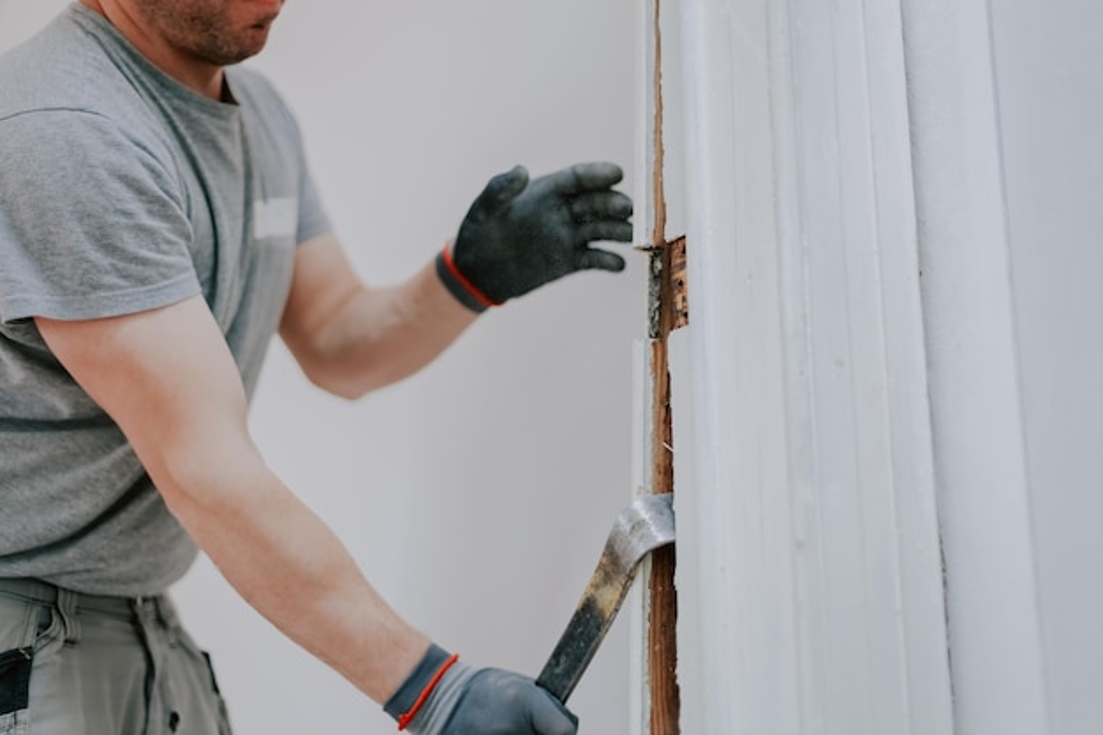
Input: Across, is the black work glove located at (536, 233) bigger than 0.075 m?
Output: Yes.
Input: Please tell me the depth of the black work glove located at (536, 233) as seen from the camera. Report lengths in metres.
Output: 1.54
